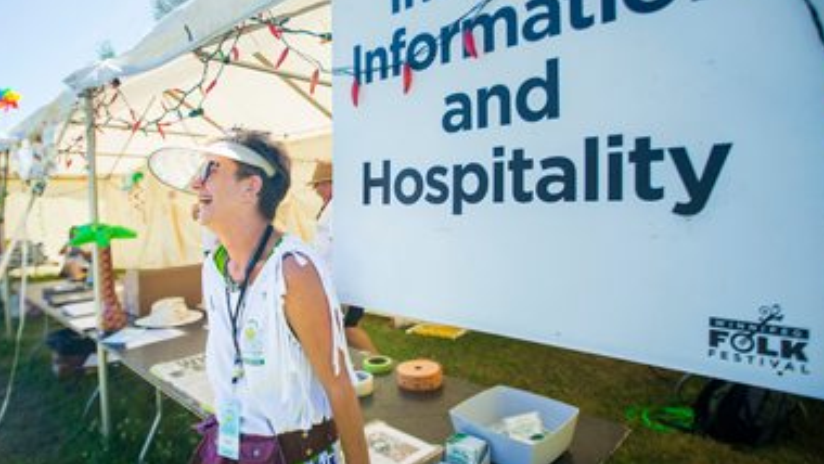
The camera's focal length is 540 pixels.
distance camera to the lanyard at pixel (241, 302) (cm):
128.0
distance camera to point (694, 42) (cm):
85.8
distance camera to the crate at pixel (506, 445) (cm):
135.7
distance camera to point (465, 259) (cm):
107.0
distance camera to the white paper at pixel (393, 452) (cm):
146.9
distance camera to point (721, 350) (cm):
85.0
